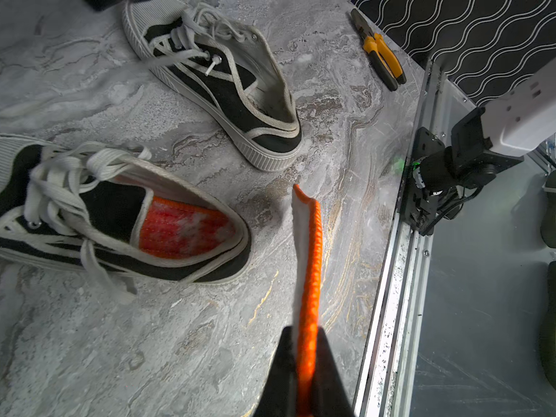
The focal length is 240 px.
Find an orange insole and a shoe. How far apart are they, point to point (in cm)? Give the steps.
Orange insole: at (183, 231), depth ≈ 23.4 cm
Shoe: at (89, 210), depth ≈ 18.1 cm
Difference in the image plane ≈ 4.8 cm
Depth difference = 23.4 − 18.1 = 5.3 cm
Straight-line distance = √(difference in the image plane² + depth difference²) = √(4.8² + 5.3²) = 7.2 cm
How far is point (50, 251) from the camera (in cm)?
18.1
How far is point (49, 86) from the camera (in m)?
0.241
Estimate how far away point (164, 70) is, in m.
0.280
